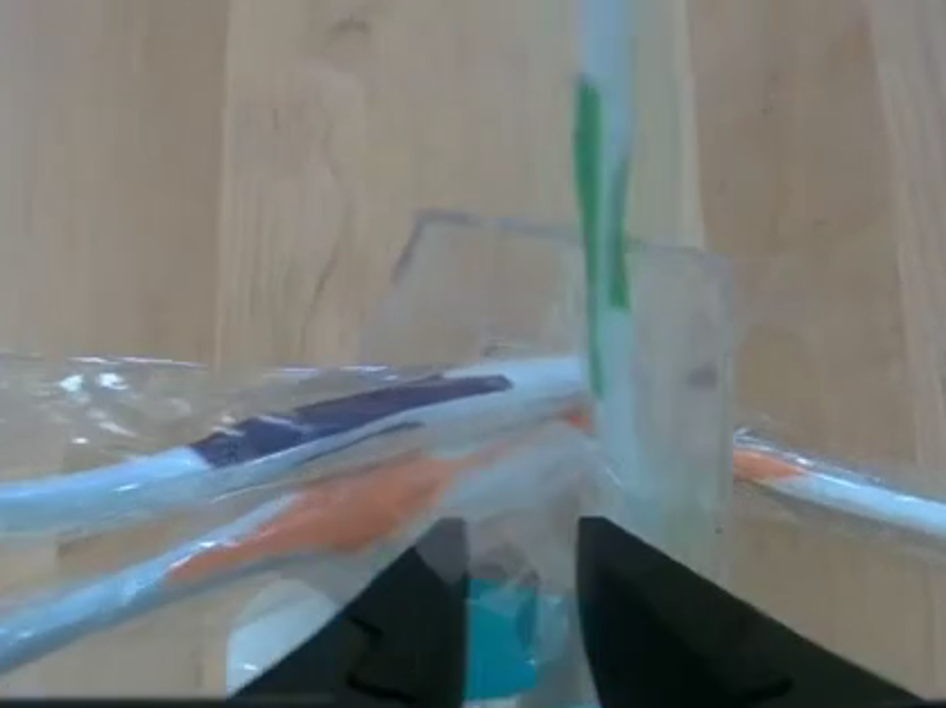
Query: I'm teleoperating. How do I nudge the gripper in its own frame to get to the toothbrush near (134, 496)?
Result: 98 millimetres left, 35 millimetres down, 86 millimetres forward.
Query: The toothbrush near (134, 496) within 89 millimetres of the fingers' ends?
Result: Nope.
